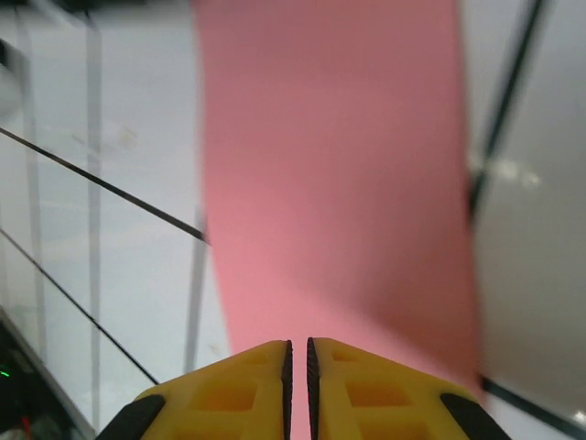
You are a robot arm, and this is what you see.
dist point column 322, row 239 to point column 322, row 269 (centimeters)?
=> 1.0 centimeters
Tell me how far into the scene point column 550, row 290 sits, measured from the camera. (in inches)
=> 3.2 inches
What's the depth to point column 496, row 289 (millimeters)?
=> 89 millimeters
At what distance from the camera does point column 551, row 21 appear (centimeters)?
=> 7.5 centimeters
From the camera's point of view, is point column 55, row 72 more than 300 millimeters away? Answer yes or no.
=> no
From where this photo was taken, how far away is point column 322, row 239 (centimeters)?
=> 11.9 centimeters
